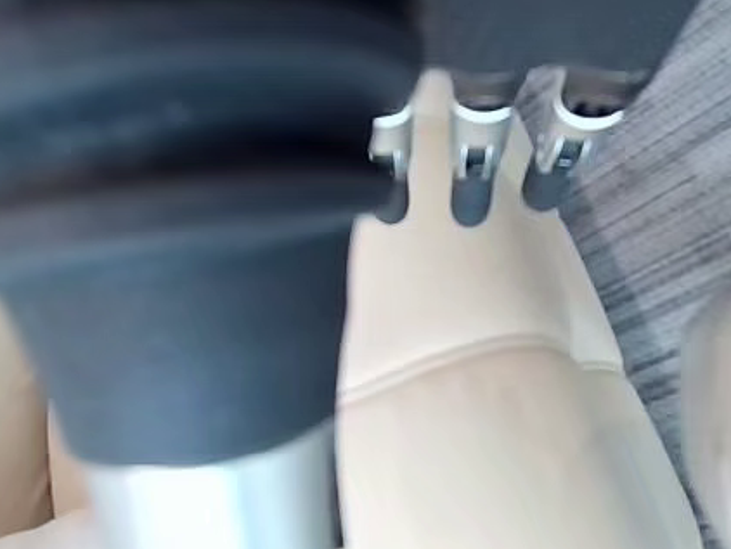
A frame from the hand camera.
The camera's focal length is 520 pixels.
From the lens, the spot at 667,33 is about 3.1 inches away.
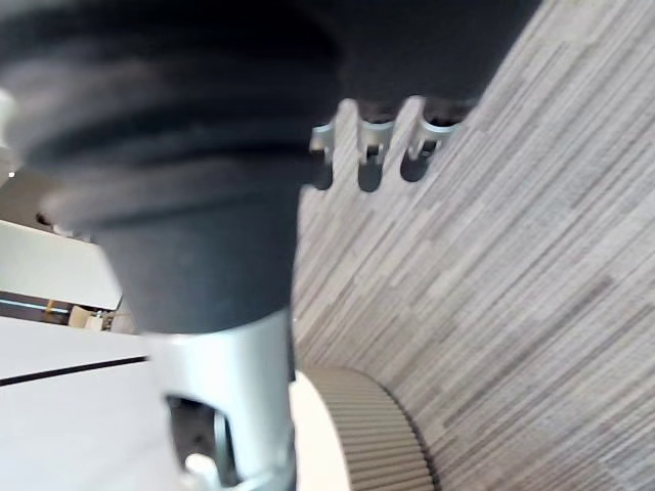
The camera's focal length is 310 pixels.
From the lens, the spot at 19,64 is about 1.4 inches away.
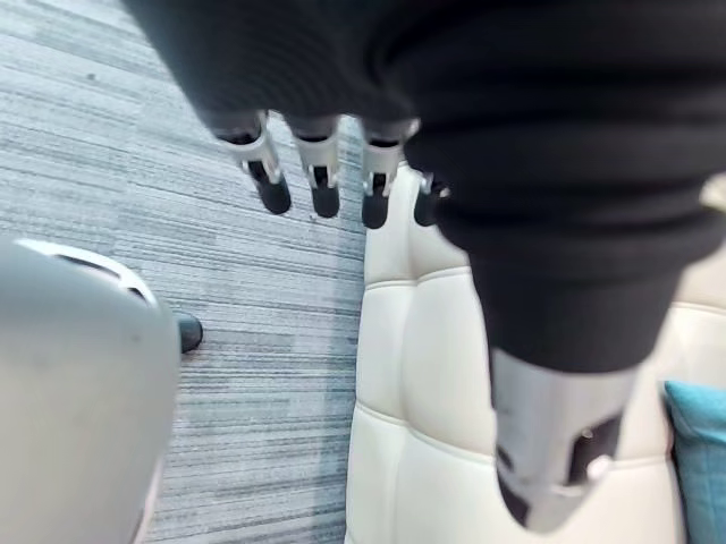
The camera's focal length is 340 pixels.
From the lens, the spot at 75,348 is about 6.0 inches away.
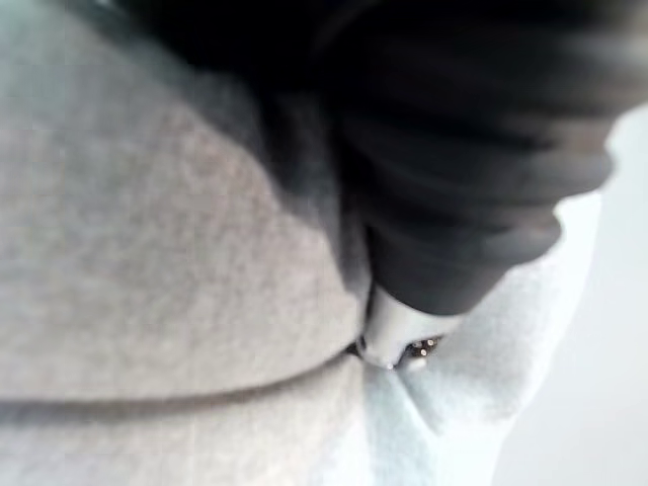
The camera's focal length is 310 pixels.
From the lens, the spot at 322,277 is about 3.0 inches away.
